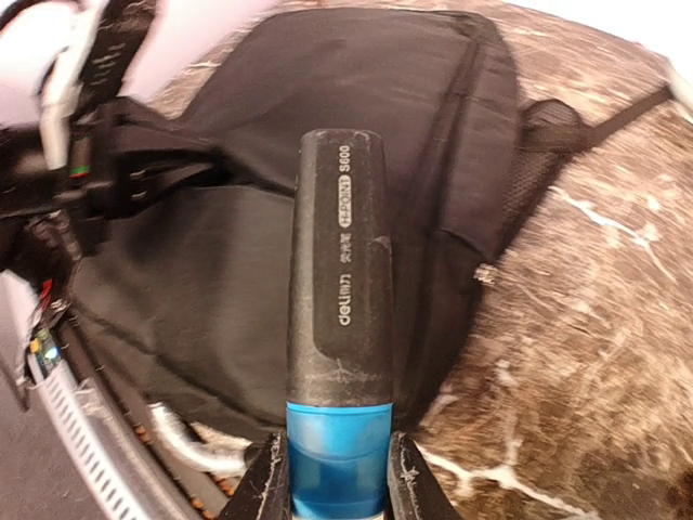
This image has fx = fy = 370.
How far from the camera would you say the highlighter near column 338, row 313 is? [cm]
8 centimeters

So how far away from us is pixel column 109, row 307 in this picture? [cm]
22 centimeters

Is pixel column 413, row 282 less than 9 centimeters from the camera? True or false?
false

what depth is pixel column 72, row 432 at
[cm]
27 centimeters

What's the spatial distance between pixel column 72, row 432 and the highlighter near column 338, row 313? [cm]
35 centimeters

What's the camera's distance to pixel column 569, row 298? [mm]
236 millimeters

